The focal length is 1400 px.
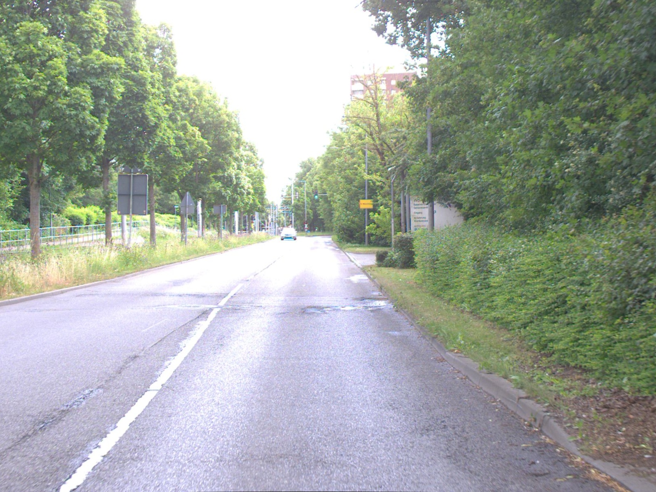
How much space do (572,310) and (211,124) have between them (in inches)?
2363

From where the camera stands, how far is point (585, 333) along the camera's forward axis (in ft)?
43.5

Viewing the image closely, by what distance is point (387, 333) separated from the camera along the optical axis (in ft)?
68.1

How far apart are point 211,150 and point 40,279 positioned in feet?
106

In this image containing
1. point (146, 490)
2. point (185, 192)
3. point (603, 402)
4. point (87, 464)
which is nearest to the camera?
point (146, 490)

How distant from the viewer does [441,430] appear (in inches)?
426

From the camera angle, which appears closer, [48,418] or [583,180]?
[48,418]

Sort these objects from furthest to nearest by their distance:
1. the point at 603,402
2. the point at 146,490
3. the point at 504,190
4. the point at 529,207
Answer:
the point at 504,190
the point at 529,207
the point at 603,402
the point at 146,490

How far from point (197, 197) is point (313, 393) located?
207ft

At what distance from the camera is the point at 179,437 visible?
10.3 m

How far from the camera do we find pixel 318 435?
34.2 ft

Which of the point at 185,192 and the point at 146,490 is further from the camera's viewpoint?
the point at 185,192

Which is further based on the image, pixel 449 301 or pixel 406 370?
pixel 449 301

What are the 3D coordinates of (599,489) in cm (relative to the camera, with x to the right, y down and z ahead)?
(162, 145, 846)

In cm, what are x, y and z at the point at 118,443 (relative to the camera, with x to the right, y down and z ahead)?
(-150, 140, 1002)

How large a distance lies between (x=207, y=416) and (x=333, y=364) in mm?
4561

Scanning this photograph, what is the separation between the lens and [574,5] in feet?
51.8

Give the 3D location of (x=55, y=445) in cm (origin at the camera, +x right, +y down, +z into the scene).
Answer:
(-191, 139, 981)

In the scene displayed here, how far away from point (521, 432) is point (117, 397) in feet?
12.8

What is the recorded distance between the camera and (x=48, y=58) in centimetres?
3609

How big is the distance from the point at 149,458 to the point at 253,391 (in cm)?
400

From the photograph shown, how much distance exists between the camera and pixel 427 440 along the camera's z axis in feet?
33.9

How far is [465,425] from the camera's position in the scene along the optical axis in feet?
36.5
